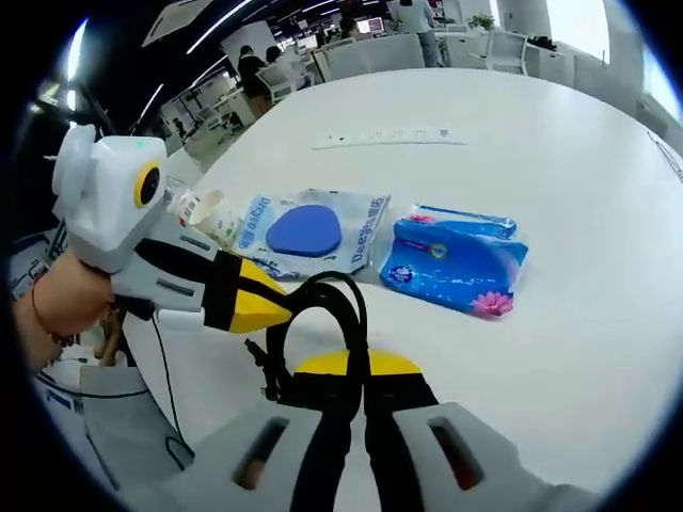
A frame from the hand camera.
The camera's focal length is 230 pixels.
Now determine: the spot at (438, 92) or the spot at (441, 387), which is farther from the camera?
The spot at (438, 92)
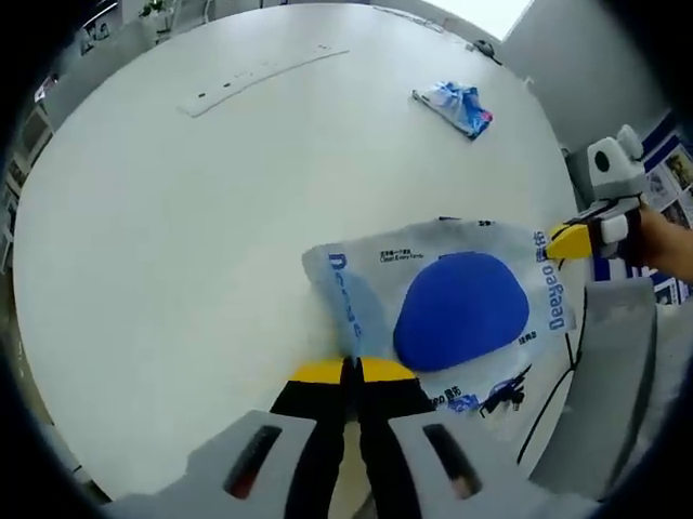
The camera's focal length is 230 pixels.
Now determine: the spot at (284, 277) or the spot at (323, 104), which is farther from the camera?
The spot at (323, 104)
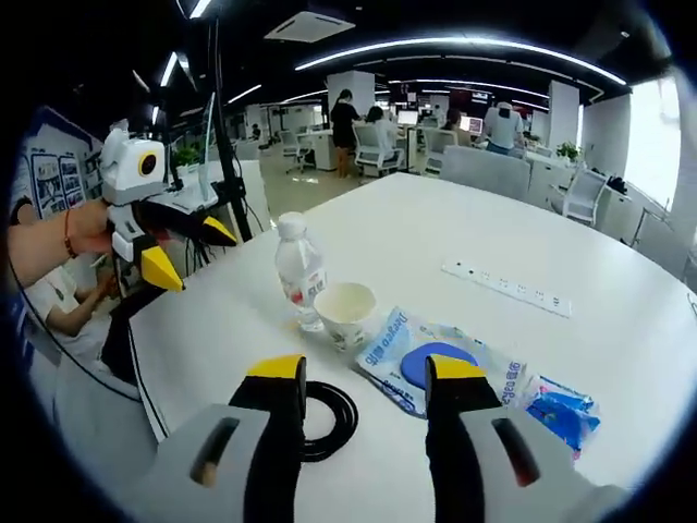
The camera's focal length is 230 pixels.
Now determine: the spot at (486, 154) or the spot at (375, 138), which is farther from the camera?
The spot at (375, 138)
